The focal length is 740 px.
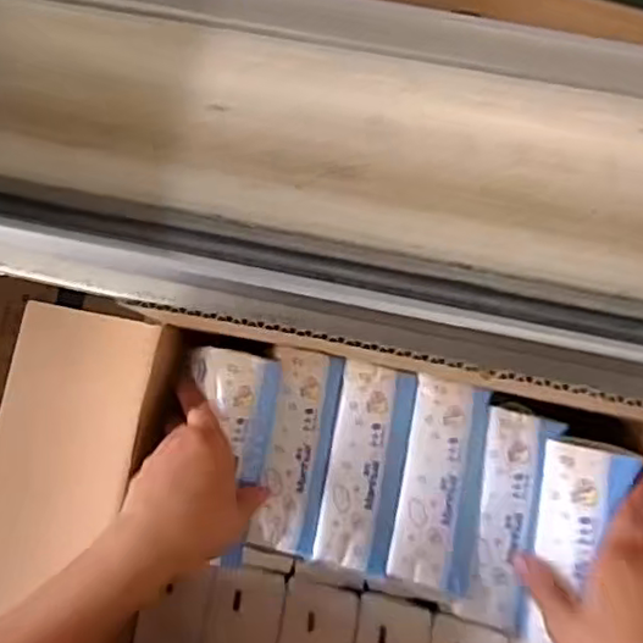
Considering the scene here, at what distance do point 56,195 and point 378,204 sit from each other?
19.7 centimetres

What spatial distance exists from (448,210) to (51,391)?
1.022 ft

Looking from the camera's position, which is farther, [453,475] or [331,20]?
[453,475]

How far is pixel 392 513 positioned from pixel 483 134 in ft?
0.835

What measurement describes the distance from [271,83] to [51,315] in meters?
0.238

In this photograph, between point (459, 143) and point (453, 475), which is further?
point (453, 475)

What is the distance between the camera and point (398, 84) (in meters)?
0.437

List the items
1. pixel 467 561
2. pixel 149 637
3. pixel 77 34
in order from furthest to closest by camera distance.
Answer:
pixel 149 637 > pixel 467 561 > pixel 77 34

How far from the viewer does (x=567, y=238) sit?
0.449 metres

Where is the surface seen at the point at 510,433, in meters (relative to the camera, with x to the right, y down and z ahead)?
(0.124, 0.073, 0.540)

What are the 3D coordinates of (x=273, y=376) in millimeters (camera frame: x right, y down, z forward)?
(-35, 37, 526)

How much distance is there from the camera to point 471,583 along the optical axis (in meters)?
0.519

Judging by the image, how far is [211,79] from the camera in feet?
1.422

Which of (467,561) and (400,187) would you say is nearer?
(400,187)

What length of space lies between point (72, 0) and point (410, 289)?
0.913ft

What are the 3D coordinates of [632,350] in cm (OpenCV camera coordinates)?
(17.3, 1.4, 45.8)

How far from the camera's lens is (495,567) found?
1.708ft

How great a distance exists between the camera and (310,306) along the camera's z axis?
45.5 centimetres

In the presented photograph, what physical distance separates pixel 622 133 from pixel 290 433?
282 millimetres

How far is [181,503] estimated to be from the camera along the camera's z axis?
417mm

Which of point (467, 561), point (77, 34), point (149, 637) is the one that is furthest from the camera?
point (149, 637)

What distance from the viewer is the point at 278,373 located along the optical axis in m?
0.531

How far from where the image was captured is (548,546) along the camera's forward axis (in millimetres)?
507
